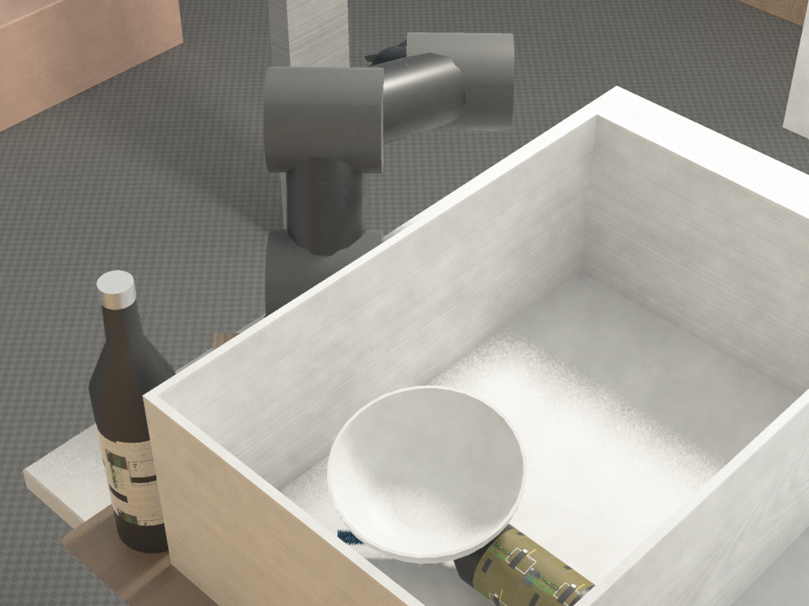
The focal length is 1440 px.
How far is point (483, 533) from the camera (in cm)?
126.9
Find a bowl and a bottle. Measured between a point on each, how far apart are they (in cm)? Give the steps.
Bowl: pixel (427, 473), depth ≈ 132.6 cm
Bottle: pixel (126, 415), depth ≈ 122.7 cm
Gap across the image ≈ 26.5 cm
Depth gap = 132.6 - 122.7 = 9.9 cm
Straight-line distance = √(gap across the image² + depth gap²) = √(26.5² + 9.9²) = 28.3 cm
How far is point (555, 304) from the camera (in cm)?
161.0
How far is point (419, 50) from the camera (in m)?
1.555
